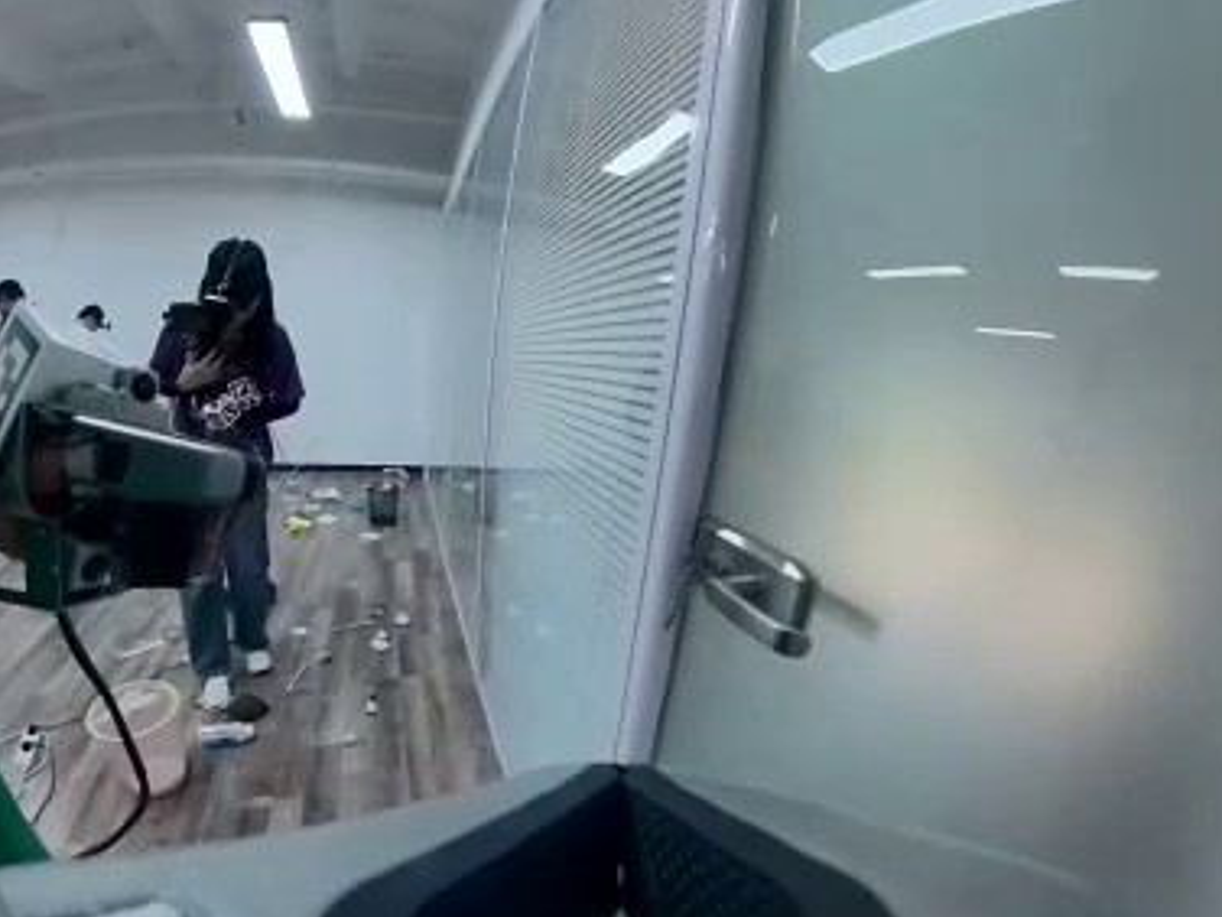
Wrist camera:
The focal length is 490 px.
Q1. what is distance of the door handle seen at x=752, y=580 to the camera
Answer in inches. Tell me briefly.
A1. Measured from the camera, the door handle seen at x=752, y=580 is 17.5 in away.

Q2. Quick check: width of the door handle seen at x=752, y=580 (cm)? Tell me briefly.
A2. The true width of the door handle seen at x=752, y=580 is 7.5 cm.

